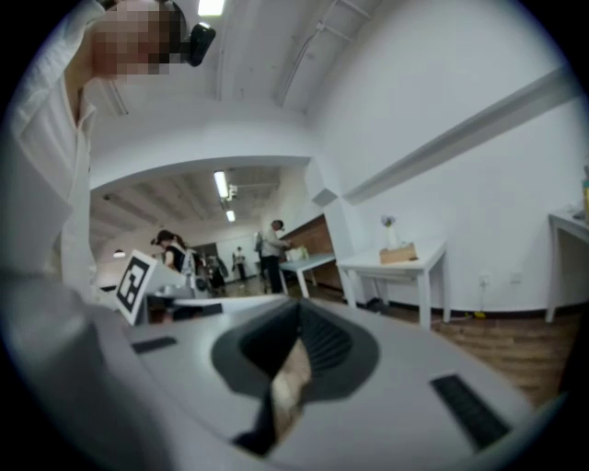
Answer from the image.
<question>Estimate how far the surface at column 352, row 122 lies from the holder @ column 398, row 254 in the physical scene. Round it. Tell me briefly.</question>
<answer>Best guess: 1.4 m.</answer>
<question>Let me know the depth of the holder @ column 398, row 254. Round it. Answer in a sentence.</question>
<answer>The camera is 0.7 m from the holder @ column 398, row 254.</answer>
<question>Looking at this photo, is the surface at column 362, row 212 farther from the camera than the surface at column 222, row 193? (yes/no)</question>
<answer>no</answer>
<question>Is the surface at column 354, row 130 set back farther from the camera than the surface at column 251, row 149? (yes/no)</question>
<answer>no</answer>
